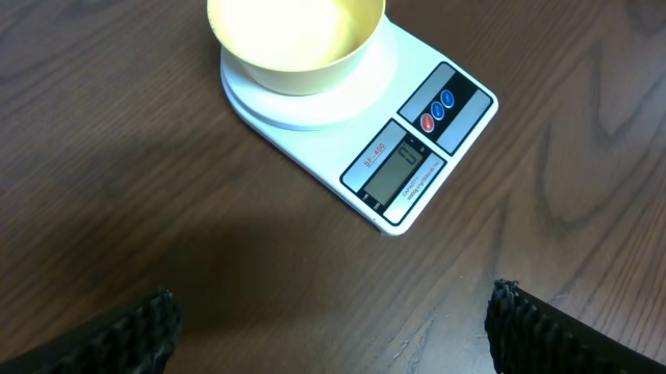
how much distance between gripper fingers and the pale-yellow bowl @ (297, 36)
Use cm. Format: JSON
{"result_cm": 22.8}
